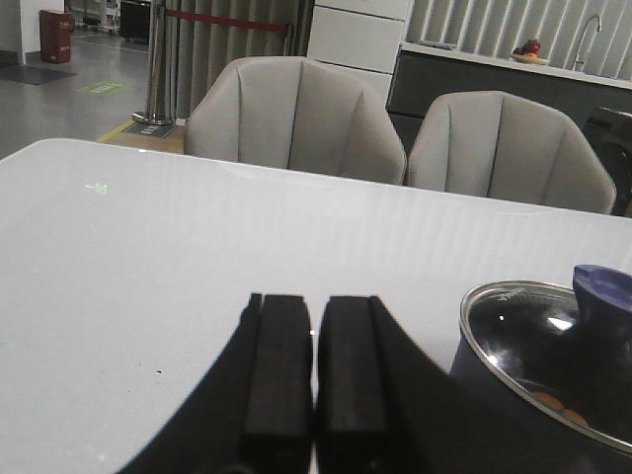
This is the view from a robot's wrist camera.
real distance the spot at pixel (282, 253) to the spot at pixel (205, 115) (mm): 537
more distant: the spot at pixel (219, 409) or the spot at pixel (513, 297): spot at pixel (513, 297)
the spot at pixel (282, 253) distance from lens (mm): 572
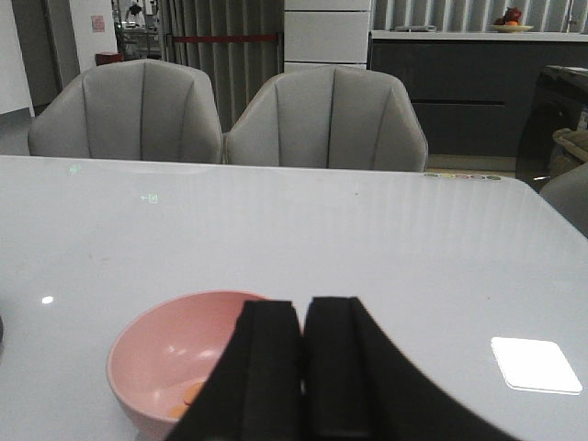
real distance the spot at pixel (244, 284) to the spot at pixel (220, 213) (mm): 206
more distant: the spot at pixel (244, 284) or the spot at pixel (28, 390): spot at pixel (244, 284)
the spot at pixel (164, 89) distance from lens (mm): 1184
